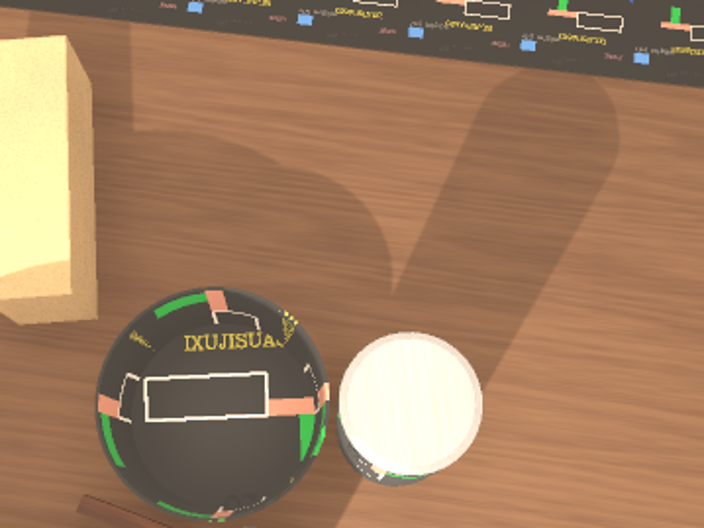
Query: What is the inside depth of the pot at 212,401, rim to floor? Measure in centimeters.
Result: ~5.7cm
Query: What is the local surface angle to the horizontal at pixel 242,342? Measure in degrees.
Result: ~0 deg
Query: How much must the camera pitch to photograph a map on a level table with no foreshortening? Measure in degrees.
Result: ~15 deg
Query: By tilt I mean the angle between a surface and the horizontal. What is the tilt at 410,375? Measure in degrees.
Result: ~0 deg
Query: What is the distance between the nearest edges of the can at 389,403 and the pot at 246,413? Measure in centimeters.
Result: ~0.4cm
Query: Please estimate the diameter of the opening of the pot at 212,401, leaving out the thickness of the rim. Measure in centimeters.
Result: ~11.8cm
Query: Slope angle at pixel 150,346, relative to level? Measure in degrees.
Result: ~82 deg
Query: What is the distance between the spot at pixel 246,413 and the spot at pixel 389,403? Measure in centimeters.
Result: ~13.9cm
